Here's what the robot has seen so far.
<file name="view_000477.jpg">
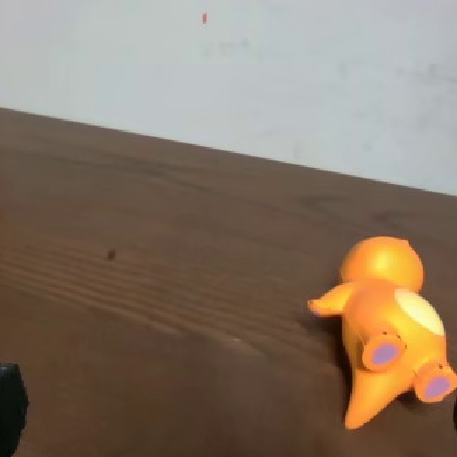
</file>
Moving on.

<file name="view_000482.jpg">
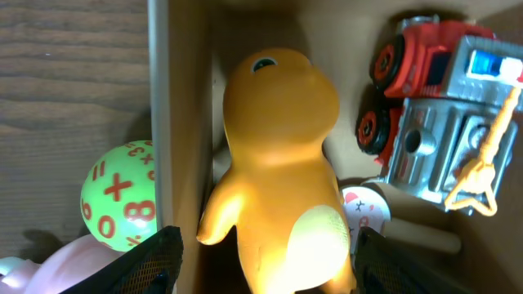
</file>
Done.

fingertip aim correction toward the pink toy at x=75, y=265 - Left 116 millimeters; down 65 millimeters
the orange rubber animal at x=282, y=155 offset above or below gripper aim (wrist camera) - Up 14 millimeters
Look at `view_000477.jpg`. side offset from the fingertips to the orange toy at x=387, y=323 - Right 93 millimeters
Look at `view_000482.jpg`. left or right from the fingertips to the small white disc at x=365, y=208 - Right
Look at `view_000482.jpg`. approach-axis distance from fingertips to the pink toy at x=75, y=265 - 42 millimeters
